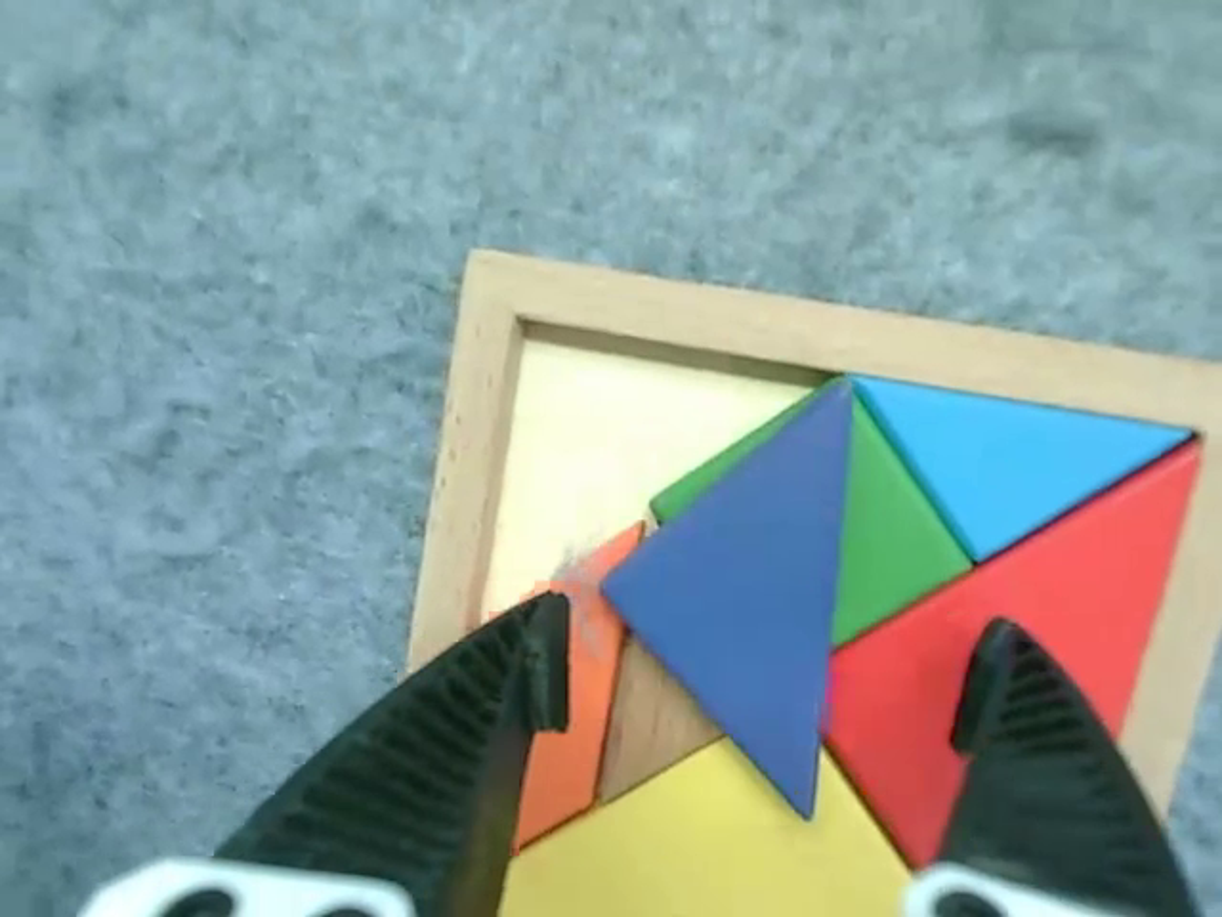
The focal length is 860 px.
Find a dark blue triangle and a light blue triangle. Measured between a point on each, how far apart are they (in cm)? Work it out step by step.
Dark blue triangle: pixel (755, 575), depth ~ 12.4 cm
Light blue triangle: pixel (1003, 469), depth ~ 12.4 cm
Offset across the image ~ 3.9 cm
Depth offset = 12.4 - 12.4 = 0.0 cm
Straight-line distance = sqrt(offset across the image**2 + depth offset**2) = sqrt(3.9**2 + 0.0**2) = 3.9 cm
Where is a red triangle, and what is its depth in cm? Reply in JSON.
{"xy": [1041, 612], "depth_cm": 12.6}
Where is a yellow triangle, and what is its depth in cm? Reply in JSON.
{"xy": [697, 849], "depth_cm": 13.8}
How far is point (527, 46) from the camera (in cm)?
13.8
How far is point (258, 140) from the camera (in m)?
0.147
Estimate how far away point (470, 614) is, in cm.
14.3
